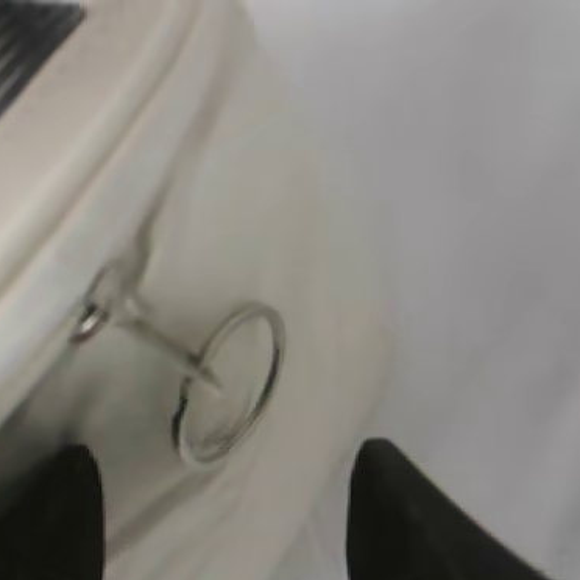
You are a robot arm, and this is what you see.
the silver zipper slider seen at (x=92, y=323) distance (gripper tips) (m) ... 0.038
